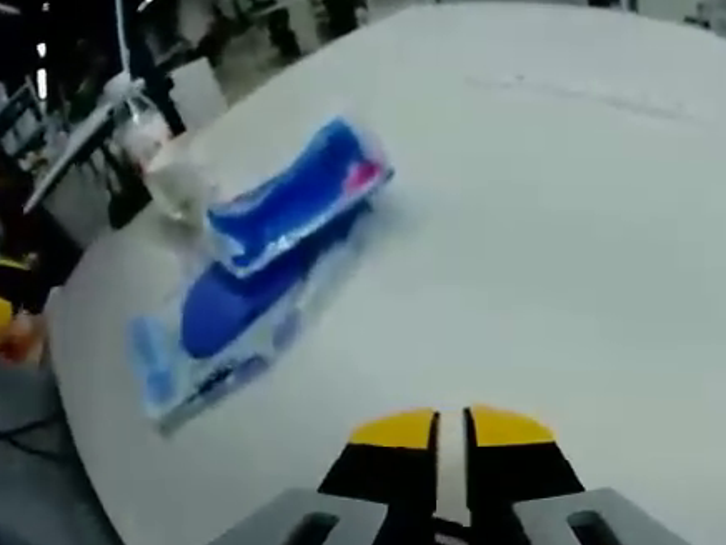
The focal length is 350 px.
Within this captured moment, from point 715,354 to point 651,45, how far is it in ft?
1.878

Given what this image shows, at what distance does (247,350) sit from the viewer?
0.699 feet

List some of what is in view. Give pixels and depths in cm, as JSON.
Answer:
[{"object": "tissue pack", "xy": [298, 192], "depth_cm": 24.7}]

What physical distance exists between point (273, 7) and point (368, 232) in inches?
186.34

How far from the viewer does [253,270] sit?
22.6 cm

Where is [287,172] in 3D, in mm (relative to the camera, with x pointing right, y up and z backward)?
(-57, 71, -246)

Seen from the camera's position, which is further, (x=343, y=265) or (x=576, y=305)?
(x=343, y=265)

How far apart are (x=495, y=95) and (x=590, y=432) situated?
341 millimetres

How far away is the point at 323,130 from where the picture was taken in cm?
24.5

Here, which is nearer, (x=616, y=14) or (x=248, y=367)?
(x=248, y=367)

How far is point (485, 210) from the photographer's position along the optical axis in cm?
22.9

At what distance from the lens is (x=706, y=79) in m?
0.255

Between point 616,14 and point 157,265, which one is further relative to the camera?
point 616,14

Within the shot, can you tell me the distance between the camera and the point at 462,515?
124 mm

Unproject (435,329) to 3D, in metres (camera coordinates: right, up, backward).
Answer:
(0.039, -0.031, -0.187)

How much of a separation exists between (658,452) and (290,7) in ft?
14.995

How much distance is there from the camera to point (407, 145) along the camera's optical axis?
309 mm

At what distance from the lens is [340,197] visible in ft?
0.784
